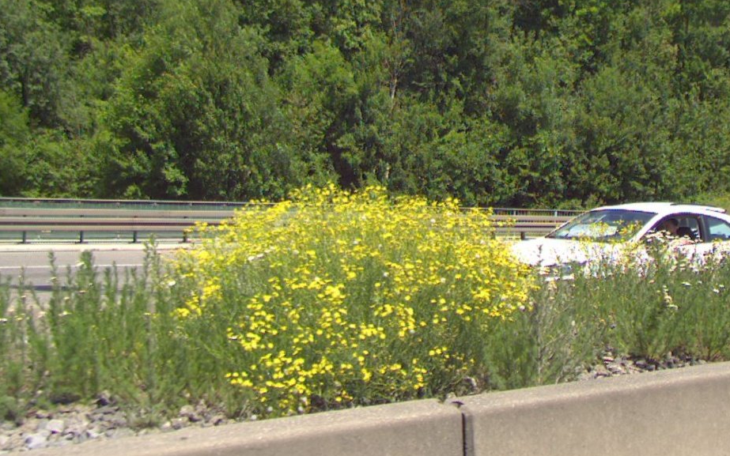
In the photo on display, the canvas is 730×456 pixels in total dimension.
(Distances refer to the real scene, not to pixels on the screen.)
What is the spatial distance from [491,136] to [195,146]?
52.5 ft

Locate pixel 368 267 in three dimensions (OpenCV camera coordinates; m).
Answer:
(0.01, 0.16, 3.22)

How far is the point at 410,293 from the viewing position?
9.96ft

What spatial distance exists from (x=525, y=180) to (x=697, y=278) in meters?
35.9

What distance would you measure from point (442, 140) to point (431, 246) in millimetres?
36257

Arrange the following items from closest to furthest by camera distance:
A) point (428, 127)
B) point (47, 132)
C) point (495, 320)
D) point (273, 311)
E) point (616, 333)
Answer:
point (495, 320) < point (273, 311) < point (616, 333) < point (47, 132) < point (428, 127)

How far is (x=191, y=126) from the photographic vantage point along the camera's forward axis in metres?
27.8

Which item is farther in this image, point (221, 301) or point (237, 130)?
point (237, 130)

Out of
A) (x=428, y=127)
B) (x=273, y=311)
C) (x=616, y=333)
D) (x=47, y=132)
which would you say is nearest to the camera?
(x=273, y=311)

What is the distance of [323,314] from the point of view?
3.02 metres

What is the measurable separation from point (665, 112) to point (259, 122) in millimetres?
24195

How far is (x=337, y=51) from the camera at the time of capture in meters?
38.5

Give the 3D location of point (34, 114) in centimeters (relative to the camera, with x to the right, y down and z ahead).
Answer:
(-1512, -495, 3561)

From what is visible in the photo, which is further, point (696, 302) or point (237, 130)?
point (237, 130)

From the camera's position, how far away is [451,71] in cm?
4530

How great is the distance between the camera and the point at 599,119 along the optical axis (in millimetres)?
38426

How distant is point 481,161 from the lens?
37.5 meters

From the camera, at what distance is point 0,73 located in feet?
112

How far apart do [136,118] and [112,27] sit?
71.0 feet

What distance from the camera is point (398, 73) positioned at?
156ft

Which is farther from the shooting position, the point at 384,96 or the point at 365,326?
the point at 384,96

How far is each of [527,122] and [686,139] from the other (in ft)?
28.7

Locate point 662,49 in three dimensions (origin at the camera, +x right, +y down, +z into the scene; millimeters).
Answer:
(17025, -9834, 44219)
